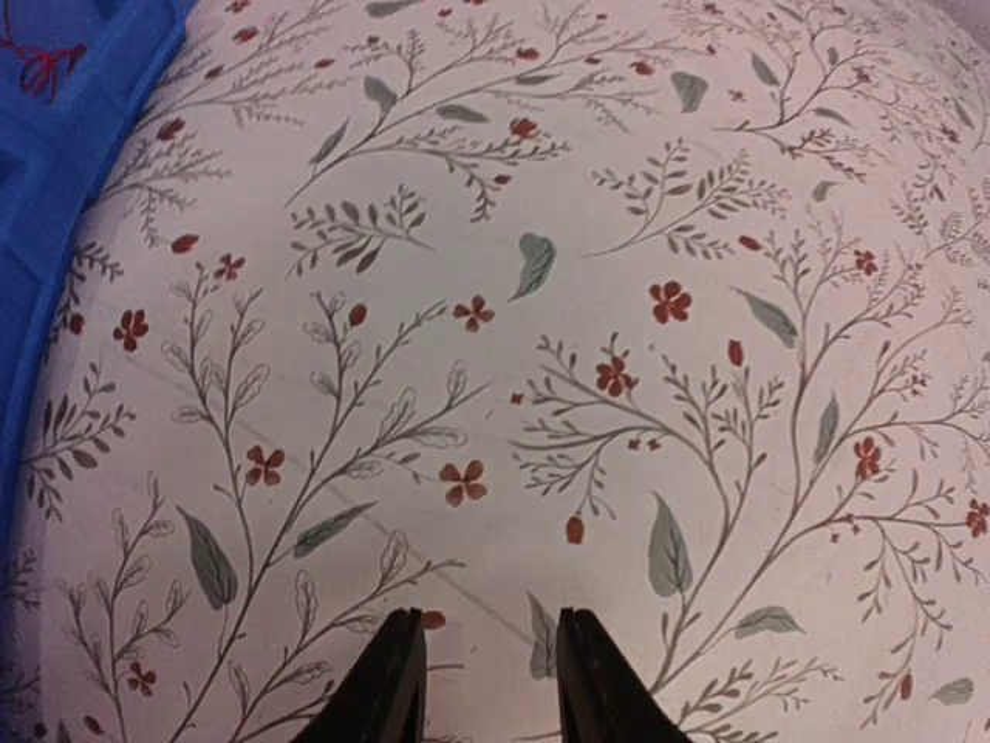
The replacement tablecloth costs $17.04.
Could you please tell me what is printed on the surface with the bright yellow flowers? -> The flowers are red, with leafy stems.
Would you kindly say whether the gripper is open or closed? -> It is open.
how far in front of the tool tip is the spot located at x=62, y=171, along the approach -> approximately 3.9 inches
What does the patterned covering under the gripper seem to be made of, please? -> Seemingly fabric or a tablecloth-like material.
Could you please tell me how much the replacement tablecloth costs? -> $17.04
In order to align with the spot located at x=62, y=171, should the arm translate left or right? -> left
